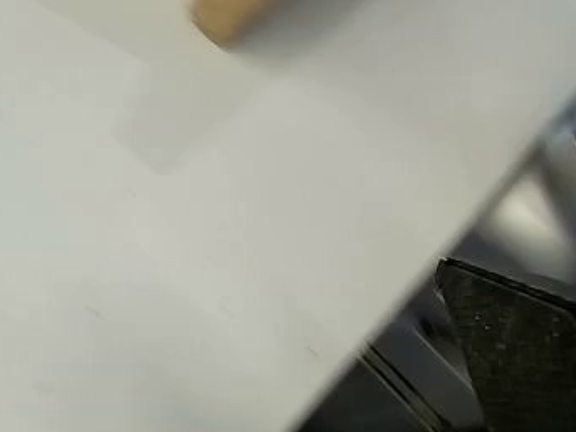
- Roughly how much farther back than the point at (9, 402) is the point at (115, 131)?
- ~5.8 cm
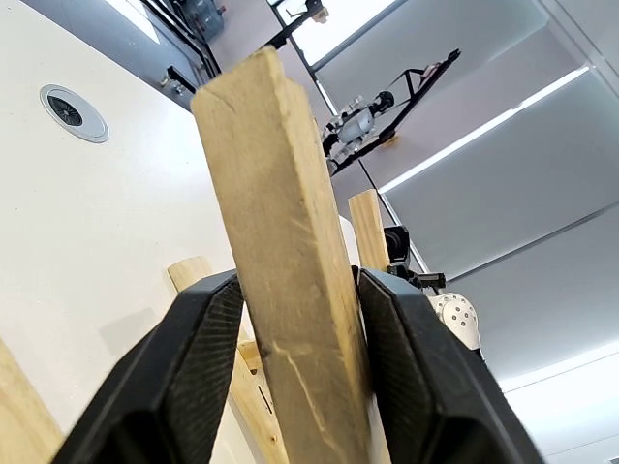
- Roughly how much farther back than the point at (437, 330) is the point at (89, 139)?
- ~20.4 cm
